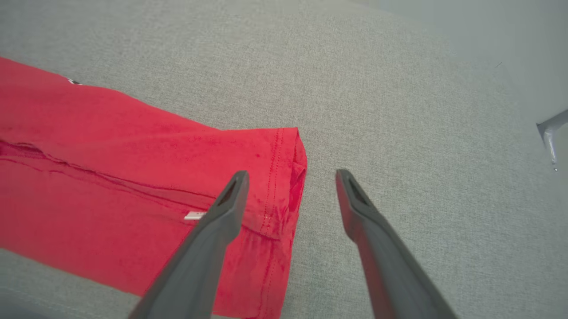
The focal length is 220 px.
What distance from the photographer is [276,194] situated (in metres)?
0.167

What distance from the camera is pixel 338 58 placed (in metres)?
0.272

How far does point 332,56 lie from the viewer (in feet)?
0.893

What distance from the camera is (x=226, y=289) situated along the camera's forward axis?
0.527 ft

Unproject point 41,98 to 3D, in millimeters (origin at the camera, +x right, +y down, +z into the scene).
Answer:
(-215, -54, 184)

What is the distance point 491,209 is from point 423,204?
81 mm

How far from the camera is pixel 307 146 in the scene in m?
0.214

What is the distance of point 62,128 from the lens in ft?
0.583

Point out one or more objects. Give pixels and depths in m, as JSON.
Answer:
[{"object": "stitched red hem", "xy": [279, 177], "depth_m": 0.176}]

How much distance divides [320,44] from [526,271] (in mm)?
329

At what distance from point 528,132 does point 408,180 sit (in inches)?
8.52

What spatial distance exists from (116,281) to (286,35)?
304mm

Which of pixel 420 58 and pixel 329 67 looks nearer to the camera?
pixel 329 67

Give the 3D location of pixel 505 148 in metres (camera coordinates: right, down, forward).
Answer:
(0.268, -0.012, 0.256)

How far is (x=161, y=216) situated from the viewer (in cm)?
17.0

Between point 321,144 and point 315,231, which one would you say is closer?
point 315,231

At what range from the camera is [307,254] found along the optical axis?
18.3 centimetres

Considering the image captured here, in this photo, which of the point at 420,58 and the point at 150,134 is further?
the point at 420,58
